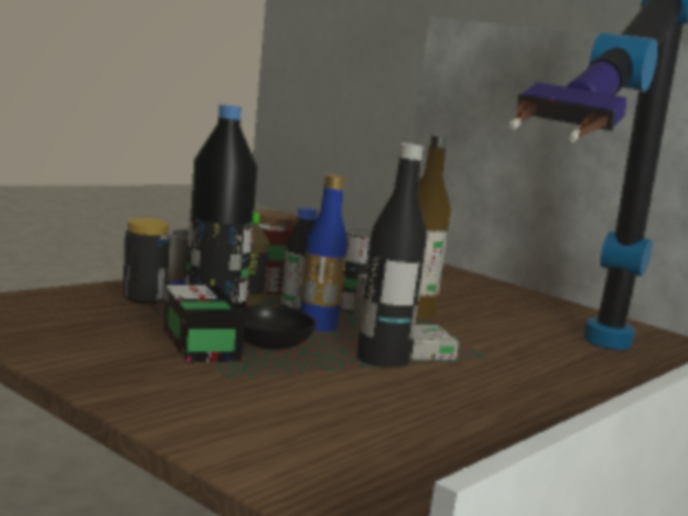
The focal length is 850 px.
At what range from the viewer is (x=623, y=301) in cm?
139.2

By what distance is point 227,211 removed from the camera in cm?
121.9

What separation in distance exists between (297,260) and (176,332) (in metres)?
0.261

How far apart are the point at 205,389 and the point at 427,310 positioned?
1.717ft

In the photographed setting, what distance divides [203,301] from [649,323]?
895mm

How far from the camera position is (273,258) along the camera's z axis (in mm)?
1462

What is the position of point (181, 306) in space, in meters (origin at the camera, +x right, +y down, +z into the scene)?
(-0.208, 0.064, 1.131)

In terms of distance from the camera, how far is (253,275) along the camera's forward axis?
139.8 centimetres

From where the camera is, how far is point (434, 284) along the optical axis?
4.724ft

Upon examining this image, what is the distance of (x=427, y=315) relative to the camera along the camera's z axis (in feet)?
4.752

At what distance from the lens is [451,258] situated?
6.254ft

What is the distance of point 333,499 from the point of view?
0.790 metres

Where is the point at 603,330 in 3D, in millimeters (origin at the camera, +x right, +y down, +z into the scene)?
(434, 120, 1391)

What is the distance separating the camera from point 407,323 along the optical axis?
3.836ft

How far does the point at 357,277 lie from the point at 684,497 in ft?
2.035

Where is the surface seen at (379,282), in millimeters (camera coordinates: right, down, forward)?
(47, 33, 1154)

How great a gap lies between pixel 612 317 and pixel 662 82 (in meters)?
0.385
